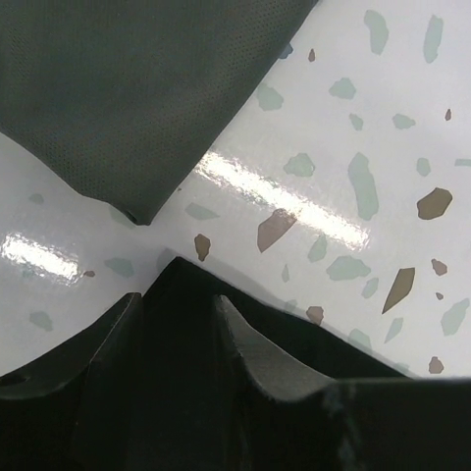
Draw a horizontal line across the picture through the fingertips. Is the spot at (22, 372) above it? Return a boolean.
false
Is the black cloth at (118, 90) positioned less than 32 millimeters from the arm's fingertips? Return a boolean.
false
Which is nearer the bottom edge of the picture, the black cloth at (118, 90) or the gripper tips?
the gripper tips
